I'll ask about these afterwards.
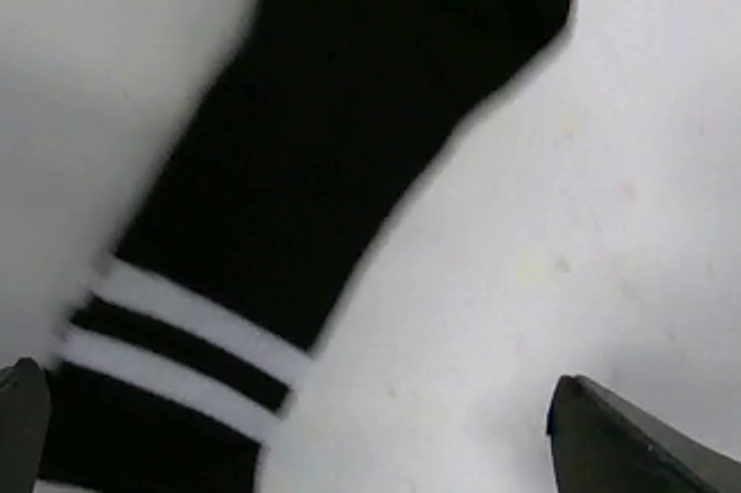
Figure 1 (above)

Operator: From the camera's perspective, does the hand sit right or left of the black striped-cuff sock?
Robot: right
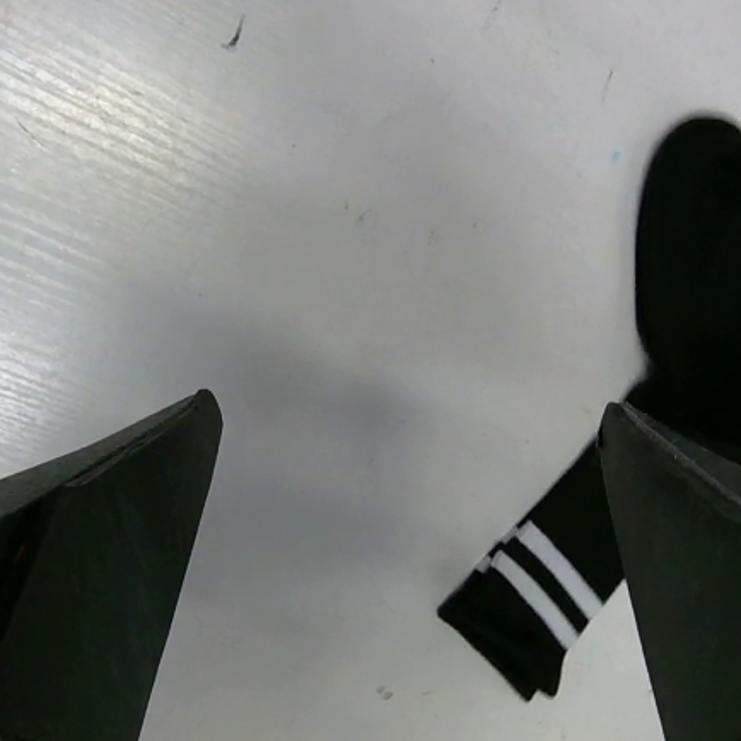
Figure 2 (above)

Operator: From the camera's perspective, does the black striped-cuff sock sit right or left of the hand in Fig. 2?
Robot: right
